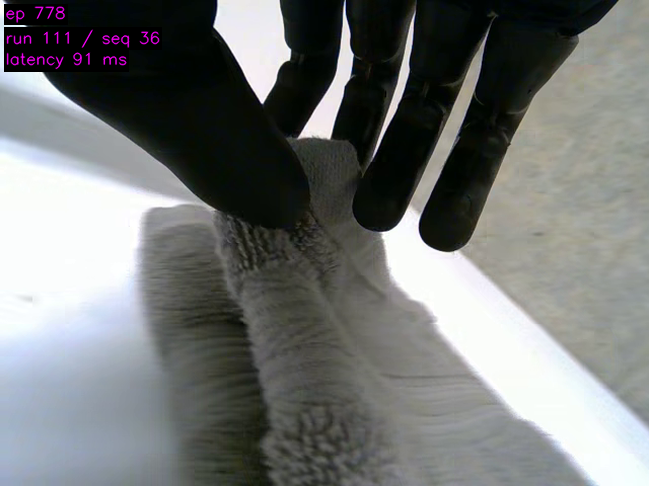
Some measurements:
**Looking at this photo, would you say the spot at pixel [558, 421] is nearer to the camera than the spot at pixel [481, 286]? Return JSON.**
{"value": true}

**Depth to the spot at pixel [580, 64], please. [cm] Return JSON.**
{"value_cm": 60.0}

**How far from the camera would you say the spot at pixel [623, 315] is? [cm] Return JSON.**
{"value_cm": 50.2}

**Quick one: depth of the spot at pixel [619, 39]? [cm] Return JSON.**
{"value_cm": 56.8}

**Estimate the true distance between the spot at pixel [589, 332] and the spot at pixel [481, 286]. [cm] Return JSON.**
{"value_cm": 14.7}

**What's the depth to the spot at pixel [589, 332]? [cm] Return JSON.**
{"value_cm": 52.4}

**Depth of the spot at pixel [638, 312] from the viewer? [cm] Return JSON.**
{"value_cm": 49.2}

